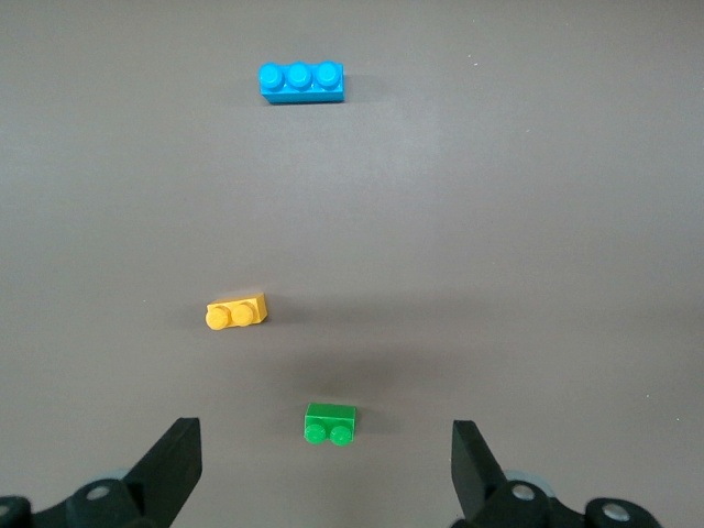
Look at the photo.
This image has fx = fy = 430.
Prompt: Scanning upward from the bottom edge of the image, which of the green two-stud brick seen at <330, 425> or the blue three-stud brick seen at <303, 81> do you hit first?
Response: the green two-stud brick

Prompt: After applying np.flipud to the image, which would appear higher, the yellow block seen at <237, 312> or the blue three-stud brick seen at <303, 81>?
Response: the yellow block

